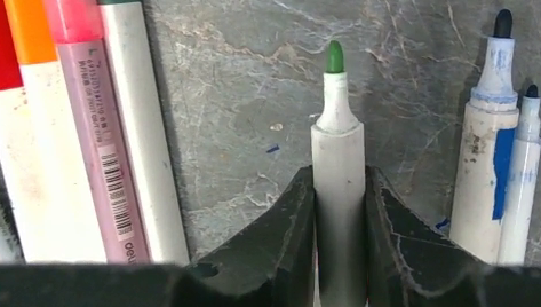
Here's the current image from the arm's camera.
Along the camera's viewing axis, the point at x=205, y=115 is 15.6 cm out.
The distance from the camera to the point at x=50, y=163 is 15.9 cm.
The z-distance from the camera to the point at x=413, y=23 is 13.4 cm.
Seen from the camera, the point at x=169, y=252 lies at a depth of 16.2 cm.
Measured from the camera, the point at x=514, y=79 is 13.4 cm away.
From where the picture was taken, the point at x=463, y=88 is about 13.8 cm away.
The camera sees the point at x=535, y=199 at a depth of 14.4 cm.
